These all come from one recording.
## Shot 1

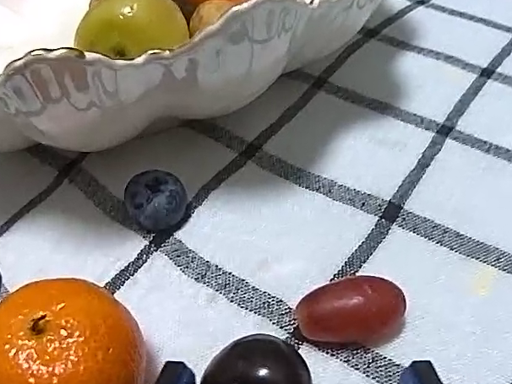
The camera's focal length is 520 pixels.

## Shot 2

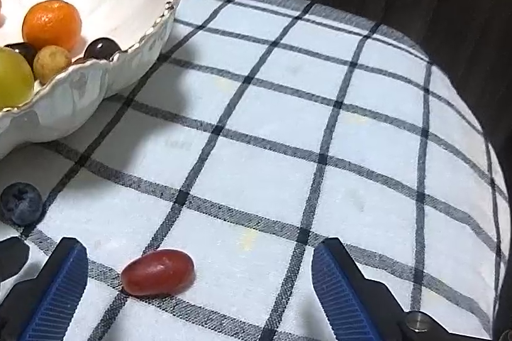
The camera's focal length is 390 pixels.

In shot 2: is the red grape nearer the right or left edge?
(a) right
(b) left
b
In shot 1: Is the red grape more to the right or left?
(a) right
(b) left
a
